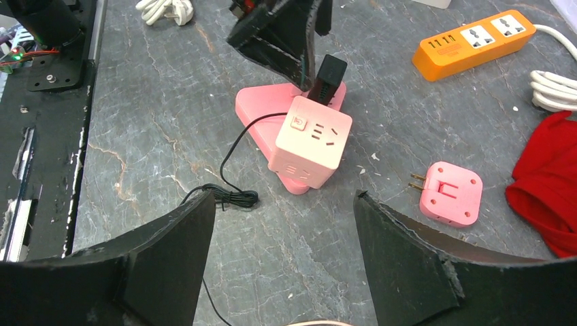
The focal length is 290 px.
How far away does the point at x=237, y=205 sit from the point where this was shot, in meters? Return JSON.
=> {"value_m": 0.324}
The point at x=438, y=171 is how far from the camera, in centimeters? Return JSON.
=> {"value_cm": 32.6}
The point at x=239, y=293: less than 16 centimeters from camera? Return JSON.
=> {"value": false}
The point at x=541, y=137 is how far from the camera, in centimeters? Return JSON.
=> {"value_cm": 34.6}
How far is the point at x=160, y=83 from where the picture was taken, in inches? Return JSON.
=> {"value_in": 16.0}
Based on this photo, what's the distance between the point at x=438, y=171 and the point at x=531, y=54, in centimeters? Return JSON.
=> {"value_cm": 25.9}
